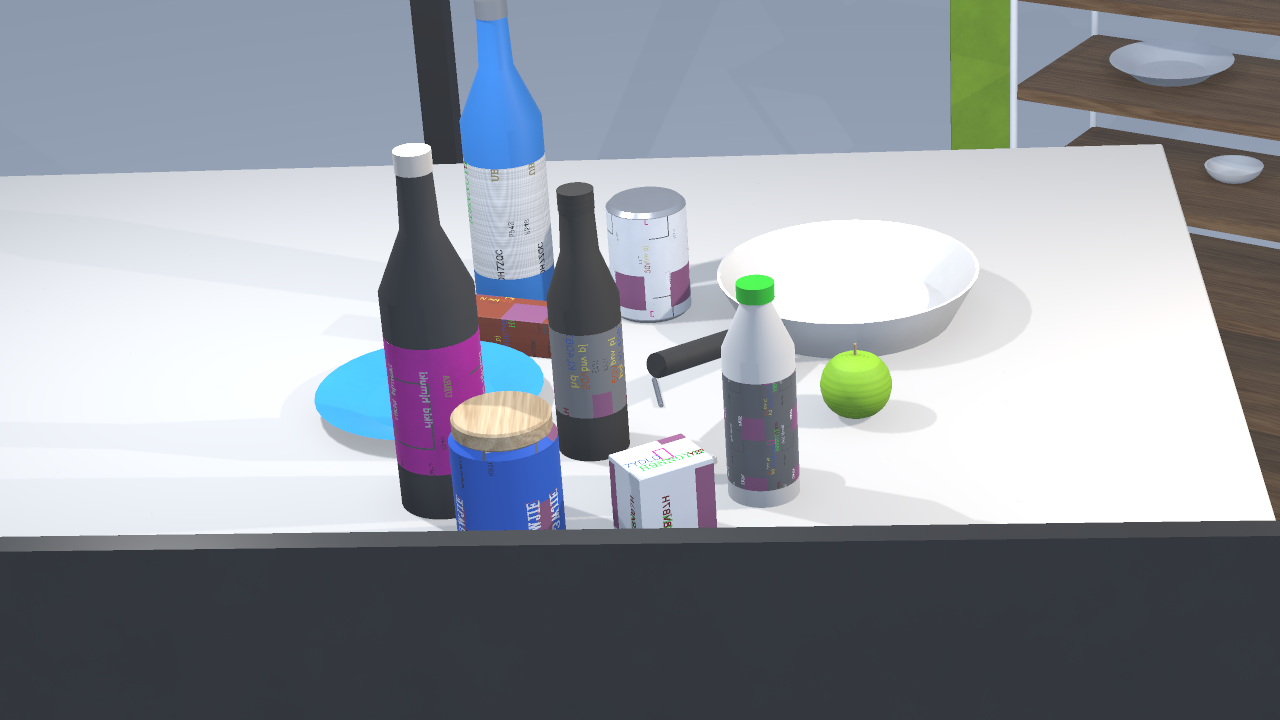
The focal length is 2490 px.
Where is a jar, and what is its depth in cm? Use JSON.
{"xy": [506, 464], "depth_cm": 186.4}
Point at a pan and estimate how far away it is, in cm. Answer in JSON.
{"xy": [845, 288], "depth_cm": 234.5}
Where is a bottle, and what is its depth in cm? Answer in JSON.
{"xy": [760, 400], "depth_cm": 193.6}
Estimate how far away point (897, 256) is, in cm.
237.0
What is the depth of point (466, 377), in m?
1.950
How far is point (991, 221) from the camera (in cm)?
248.1
